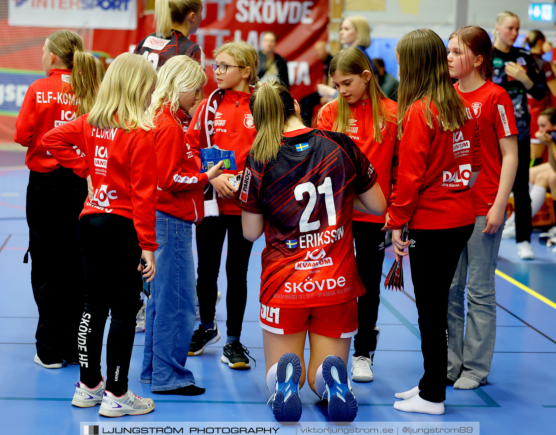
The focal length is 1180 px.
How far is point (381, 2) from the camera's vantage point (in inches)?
867

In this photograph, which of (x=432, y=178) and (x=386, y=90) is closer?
(x=432, y=178)

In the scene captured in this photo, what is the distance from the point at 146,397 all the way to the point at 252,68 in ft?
6.77

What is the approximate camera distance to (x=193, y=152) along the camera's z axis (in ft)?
21.0

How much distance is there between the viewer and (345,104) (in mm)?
6589

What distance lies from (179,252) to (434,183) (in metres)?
1.33

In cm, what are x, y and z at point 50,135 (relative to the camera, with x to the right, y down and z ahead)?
(-107, -39, 555)

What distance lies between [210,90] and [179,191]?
1642 cm

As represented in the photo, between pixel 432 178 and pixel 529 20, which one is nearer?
pixel 432 178

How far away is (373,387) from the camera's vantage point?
21.1 ft

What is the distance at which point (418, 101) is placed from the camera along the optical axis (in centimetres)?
546

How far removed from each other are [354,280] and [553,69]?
370 inches

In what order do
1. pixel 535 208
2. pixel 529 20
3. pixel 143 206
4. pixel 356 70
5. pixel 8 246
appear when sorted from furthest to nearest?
pixel 529 20
pixel 535 208
pixel 8 246
pixel 356 70
pixel 143 206

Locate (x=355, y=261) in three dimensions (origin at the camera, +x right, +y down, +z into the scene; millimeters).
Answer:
(374, 215, 5703)

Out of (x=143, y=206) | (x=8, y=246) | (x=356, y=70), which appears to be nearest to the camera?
(x=143, y=206)

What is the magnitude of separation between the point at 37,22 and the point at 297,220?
1853 cm

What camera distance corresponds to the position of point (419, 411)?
19.0 ft

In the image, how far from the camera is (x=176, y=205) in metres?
5.87

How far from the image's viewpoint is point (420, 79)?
5545mm

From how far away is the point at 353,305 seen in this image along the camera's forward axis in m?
5.59

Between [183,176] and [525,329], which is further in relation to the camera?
[525,329]

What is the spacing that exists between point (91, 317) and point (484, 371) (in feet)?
7.57

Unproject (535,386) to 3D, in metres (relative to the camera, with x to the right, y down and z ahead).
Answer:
(1.45, 0.95, 6.62)
